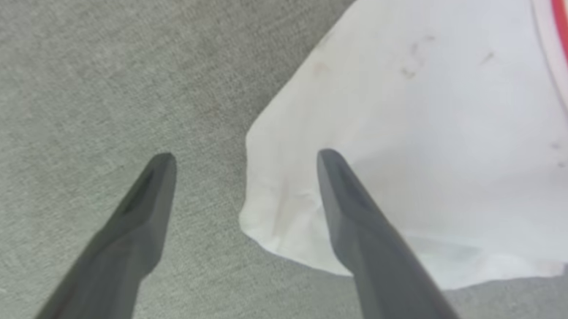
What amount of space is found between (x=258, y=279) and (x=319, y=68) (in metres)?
0.08

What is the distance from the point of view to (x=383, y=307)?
6.6 cm

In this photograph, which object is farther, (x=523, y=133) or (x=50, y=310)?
(x=523, y=133)

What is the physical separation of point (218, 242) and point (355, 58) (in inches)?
3.27

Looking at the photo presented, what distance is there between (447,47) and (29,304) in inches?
7.81

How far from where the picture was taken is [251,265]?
139 mm

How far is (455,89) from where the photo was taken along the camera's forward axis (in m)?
0.11

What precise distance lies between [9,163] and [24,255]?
0.140 feet

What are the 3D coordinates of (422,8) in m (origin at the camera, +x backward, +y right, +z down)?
(-0.104, 0.040, -0.044)

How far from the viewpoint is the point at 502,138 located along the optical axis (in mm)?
115

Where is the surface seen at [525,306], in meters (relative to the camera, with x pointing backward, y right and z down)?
(-0.142, 0.092, 0.056)

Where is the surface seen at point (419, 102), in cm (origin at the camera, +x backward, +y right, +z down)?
(-11.4, 4.2, -1.8)

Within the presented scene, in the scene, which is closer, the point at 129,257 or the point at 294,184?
the point at 129,257

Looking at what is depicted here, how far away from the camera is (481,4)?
0.10m

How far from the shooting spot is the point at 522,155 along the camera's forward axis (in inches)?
4.55

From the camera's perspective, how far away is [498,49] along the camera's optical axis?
104 mm

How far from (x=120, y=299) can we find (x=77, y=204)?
0.08 metres

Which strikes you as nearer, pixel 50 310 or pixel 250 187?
pixel 50 310

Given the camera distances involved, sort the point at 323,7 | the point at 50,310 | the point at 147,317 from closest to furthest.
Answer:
1. the point at 50,310
2. the point at 323,7
3. the point at 147,317

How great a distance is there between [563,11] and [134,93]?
0.433 feet

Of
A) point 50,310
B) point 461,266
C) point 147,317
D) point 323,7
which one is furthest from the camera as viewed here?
point 147,317

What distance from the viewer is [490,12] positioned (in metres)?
0.10

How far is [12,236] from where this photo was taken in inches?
5.71
